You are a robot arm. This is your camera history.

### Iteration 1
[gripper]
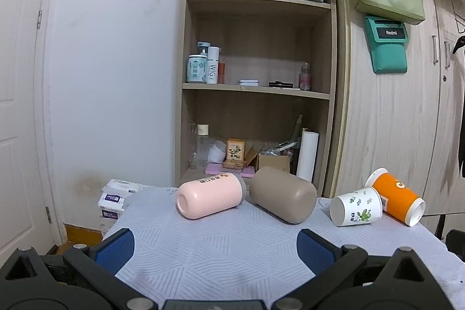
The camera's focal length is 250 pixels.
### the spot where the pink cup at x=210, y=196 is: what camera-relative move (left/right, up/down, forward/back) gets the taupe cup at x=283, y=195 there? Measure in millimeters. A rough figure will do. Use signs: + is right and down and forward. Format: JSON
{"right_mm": -118, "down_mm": 2, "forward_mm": 4}


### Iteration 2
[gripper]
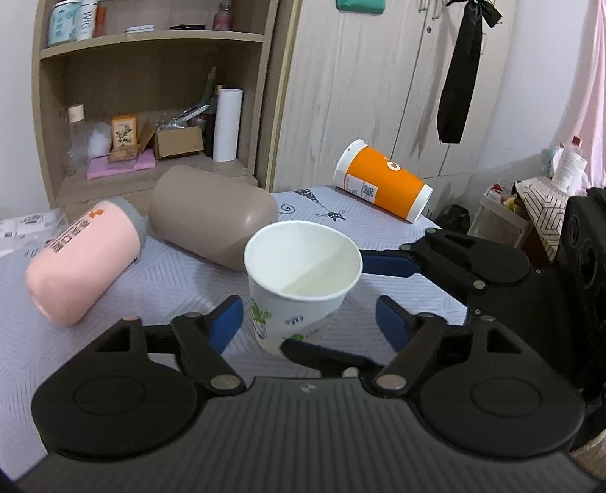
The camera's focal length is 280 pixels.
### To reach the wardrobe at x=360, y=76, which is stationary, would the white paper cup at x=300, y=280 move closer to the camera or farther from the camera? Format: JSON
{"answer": "farther"}

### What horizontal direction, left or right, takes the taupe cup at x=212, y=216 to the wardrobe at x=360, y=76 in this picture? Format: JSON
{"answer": "right"}

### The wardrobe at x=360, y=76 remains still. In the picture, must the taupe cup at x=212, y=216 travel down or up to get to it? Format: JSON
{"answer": "up"}

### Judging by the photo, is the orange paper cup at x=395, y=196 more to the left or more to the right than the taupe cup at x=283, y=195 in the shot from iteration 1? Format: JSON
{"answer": "right"}

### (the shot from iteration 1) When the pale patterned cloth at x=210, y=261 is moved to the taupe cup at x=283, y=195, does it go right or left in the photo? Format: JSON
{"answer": "right"}

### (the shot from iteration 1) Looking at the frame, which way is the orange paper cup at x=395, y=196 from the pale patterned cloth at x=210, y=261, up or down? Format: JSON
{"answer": "up"}

